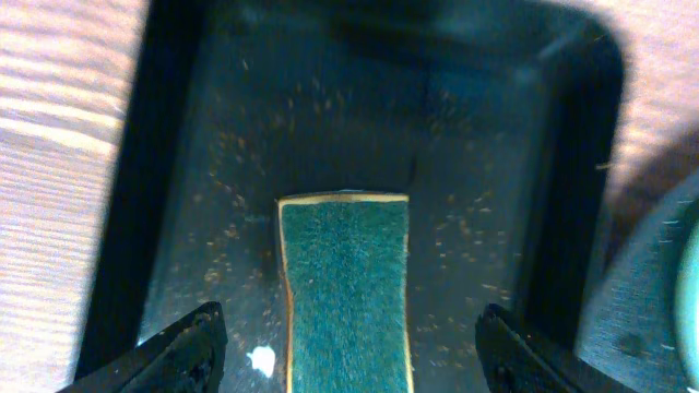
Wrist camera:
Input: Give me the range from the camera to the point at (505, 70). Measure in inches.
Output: 6.8 inches.
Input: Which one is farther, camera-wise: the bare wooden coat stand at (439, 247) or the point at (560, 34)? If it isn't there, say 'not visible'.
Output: not visible
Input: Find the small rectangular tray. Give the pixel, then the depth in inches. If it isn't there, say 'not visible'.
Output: (492, 142), 6.9 inches
